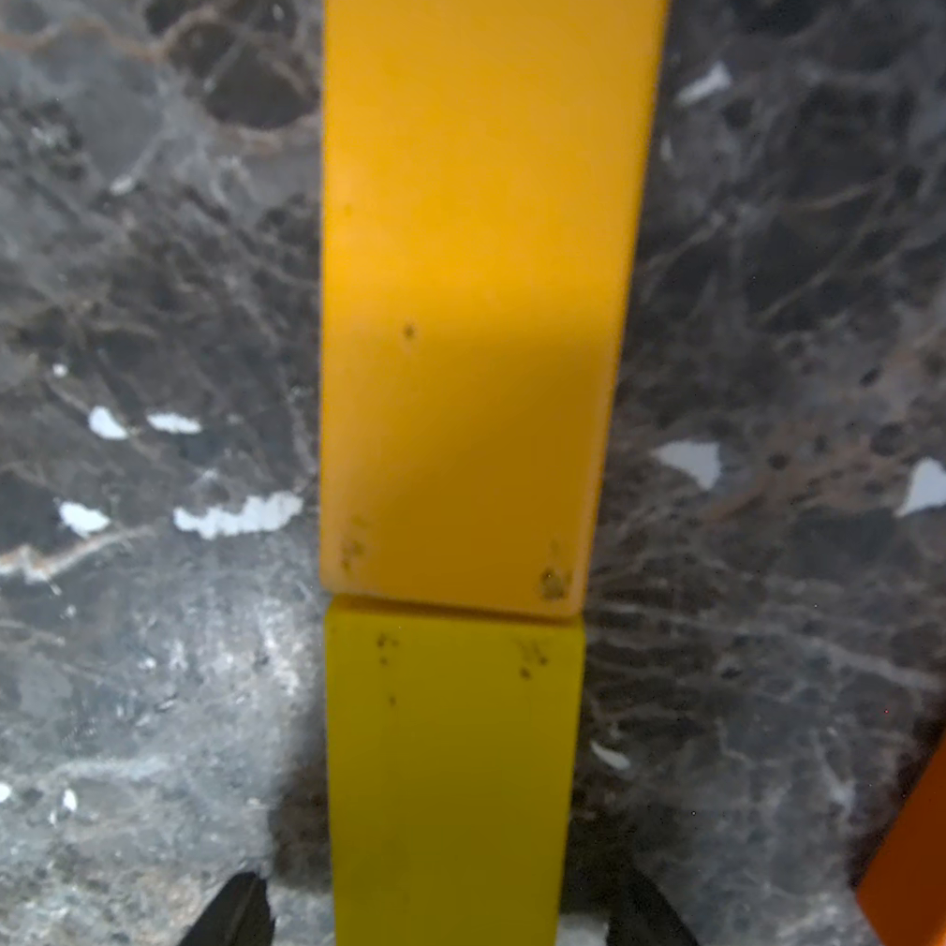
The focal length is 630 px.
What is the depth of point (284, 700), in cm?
9.2
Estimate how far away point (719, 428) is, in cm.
7.5
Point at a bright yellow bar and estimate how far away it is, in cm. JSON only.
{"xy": [487, 59], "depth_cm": 5.4}
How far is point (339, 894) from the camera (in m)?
0.083
